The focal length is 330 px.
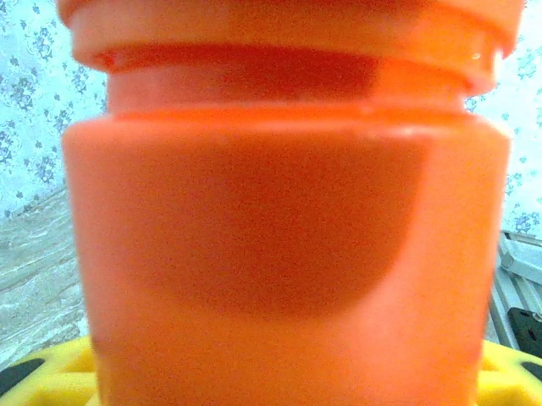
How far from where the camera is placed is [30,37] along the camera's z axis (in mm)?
495

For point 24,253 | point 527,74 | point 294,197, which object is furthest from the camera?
point 527,74

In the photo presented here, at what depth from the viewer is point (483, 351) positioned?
0.063 m

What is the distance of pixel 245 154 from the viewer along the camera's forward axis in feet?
0.140

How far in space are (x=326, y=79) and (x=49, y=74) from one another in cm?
65.0

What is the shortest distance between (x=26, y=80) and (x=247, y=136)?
62.0 centimetres

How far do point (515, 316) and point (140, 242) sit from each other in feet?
1.768

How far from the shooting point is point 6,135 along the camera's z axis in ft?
1.613

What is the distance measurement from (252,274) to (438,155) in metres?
0.030

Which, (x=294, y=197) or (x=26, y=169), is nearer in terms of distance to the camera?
(x=294, y=197)

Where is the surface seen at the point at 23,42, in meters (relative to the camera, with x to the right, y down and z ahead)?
(-0.372, -0.238, 0.486)

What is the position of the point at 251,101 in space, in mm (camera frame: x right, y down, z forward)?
(-3, -14, 46)

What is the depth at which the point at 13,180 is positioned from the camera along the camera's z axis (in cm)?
51.8

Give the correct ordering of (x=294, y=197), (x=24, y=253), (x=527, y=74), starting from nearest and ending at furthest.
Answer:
(x=294, y=197)
(x=24, y=253)
(x=527, y=74)

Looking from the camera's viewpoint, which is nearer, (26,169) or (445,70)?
(445,70)

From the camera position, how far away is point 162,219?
4.6cm

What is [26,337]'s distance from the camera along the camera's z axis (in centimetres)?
34.9

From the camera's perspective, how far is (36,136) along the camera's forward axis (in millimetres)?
540

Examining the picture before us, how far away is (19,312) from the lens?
0.372 metres

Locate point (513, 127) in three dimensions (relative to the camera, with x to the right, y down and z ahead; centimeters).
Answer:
(38.6, -12.4, 53.2)

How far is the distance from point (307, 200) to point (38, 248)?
21.16 inches
